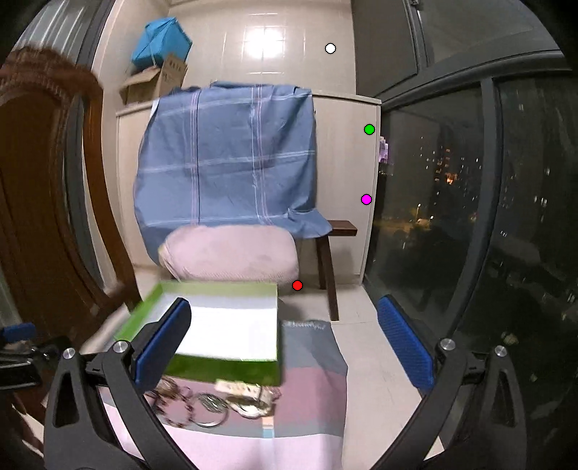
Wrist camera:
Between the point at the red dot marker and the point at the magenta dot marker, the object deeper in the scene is the point at the red dot marker.
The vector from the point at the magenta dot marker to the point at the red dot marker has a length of 64.3 centimeters.
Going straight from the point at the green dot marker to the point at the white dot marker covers 82.8 centimeters.
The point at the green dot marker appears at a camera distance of 102.3 centimeters.
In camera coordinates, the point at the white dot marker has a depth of 117.5 centimeters.
